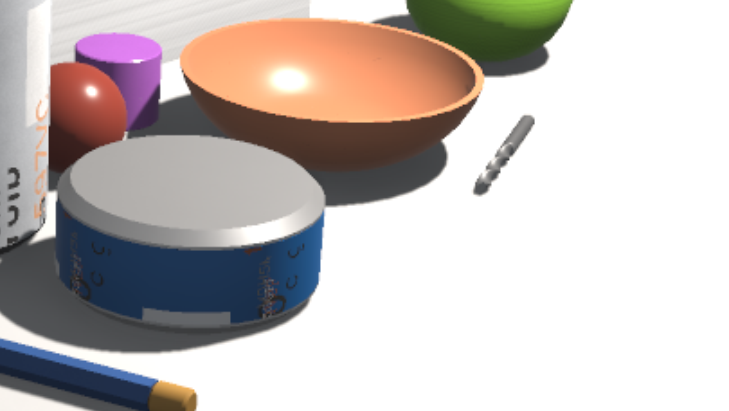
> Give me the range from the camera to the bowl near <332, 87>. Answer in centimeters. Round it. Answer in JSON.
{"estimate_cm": 84}
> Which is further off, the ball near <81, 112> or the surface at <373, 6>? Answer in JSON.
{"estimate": "surface at <373, 6>"}
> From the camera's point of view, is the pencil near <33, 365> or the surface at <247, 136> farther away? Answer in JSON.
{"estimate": "surface at <247, 136>"}
